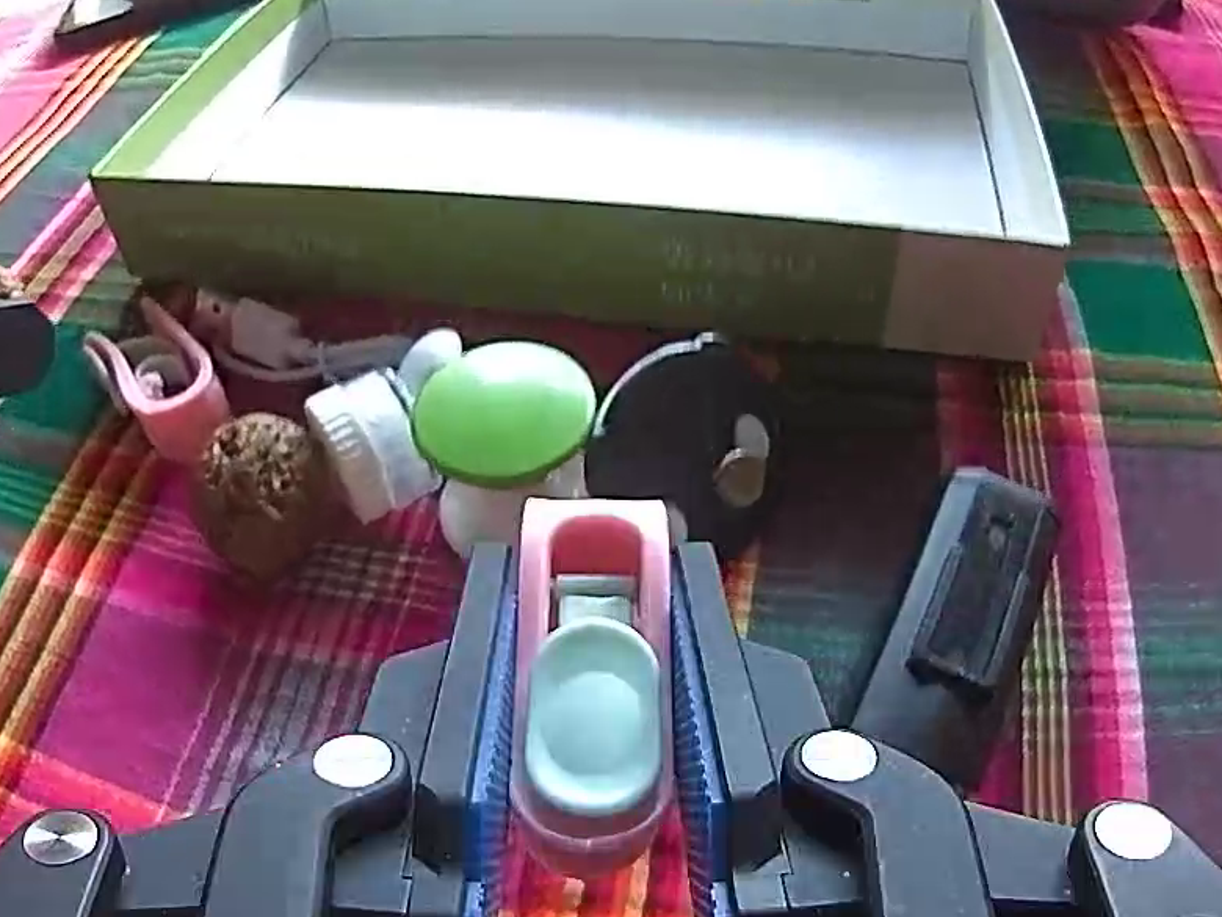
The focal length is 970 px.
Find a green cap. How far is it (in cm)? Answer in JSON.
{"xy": [505, 414], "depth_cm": 16.9}
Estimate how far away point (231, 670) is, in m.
0.17
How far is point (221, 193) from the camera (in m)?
0.22
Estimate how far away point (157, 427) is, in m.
0.20
